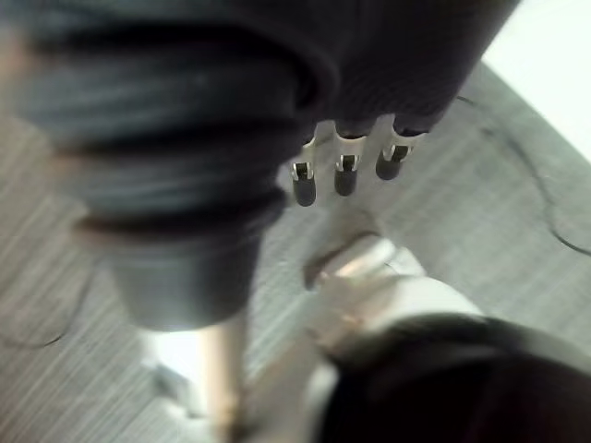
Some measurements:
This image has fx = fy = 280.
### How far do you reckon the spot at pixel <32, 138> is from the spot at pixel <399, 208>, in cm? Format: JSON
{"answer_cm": 90.3}

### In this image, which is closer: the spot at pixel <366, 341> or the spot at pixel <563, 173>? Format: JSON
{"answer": "spot at pixel <366, 341>"}

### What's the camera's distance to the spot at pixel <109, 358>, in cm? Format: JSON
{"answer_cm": 73.3}

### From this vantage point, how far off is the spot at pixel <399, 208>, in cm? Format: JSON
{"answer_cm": 63.9}

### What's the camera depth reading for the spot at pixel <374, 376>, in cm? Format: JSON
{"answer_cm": 8.1}

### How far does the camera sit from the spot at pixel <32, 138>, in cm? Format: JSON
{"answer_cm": 67.6}

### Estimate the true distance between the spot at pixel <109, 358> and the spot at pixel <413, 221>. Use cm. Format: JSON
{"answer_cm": 84.6}

